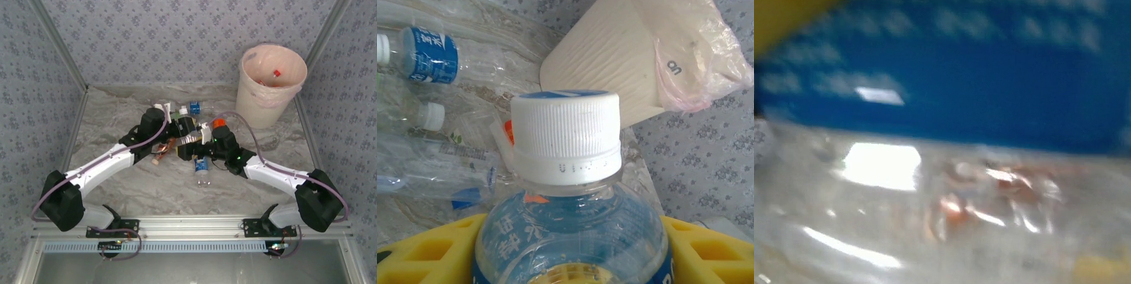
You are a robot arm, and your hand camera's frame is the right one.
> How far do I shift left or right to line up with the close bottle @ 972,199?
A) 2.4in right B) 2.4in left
A
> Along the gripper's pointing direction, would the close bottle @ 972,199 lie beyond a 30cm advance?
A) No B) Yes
A
